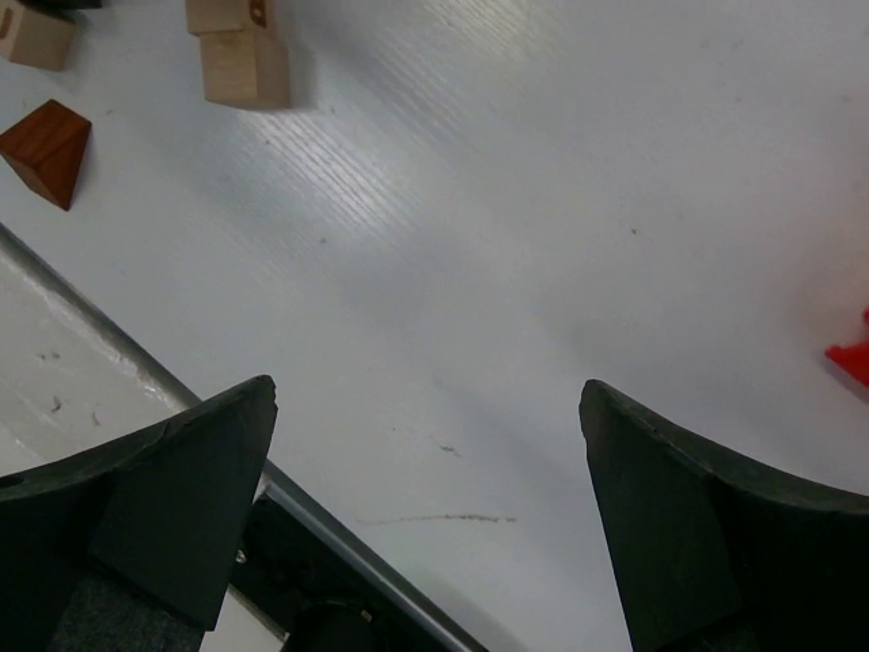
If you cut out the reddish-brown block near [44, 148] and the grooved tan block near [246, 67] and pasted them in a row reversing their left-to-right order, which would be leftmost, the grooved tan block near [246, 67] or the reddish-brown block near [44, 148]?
The grooved tan block.
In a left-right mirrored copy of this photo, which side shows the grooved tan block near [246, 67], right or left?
Right.
